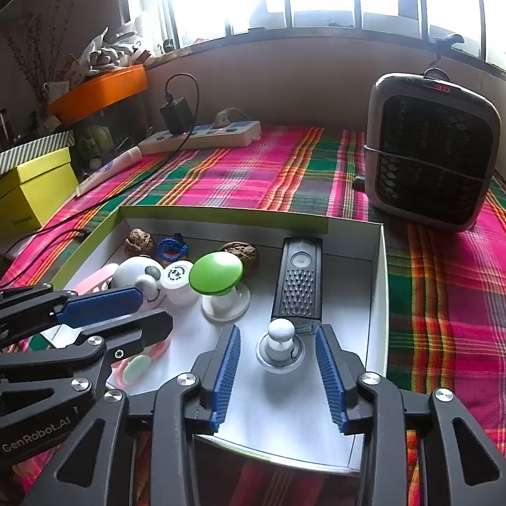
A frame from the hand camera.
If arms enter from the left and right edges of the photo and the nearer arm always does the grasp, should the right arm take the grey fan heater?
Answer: yes
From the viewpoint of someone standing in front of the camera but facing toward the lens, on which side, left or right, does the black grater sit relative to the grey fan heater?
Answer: right
